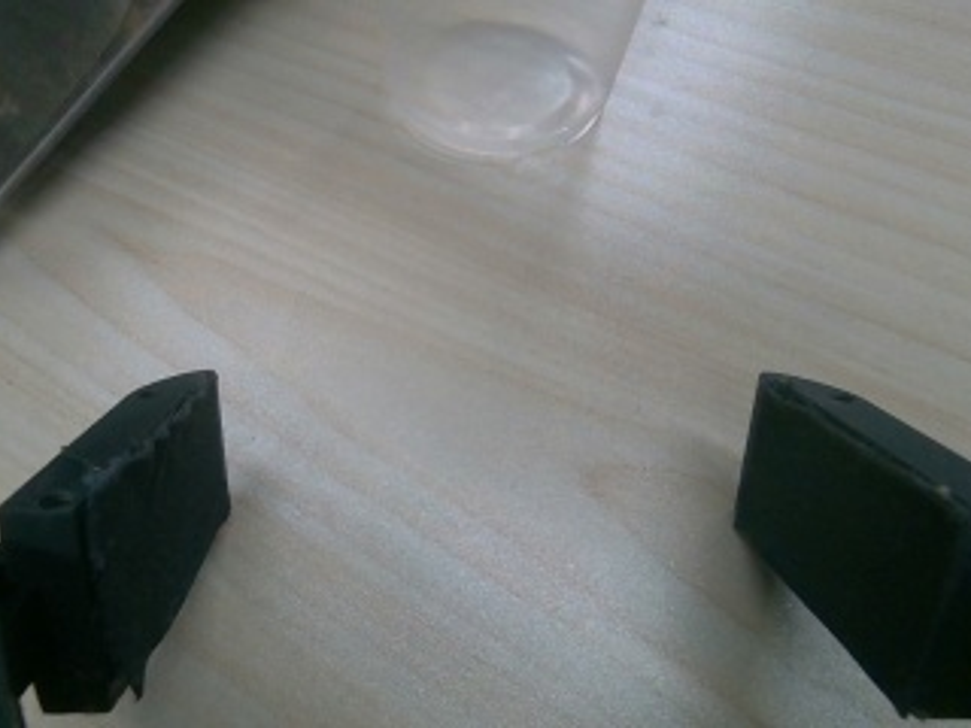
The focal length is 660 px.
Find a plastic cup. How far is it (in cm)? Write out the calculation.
Pixel: (499, 65)
Edges: (386, 78), (611, 78)
Apparent span = 611 - 386 = 225 px
Actual span ≈ 5.0 cm
Depth = focal length * actual span / apparent span = 660 * 5.0 / 225 = 14.7 cm
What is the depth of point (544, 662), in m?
0.09
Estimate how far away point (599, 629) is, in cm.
9.3
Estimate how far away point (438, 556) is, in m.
0.10
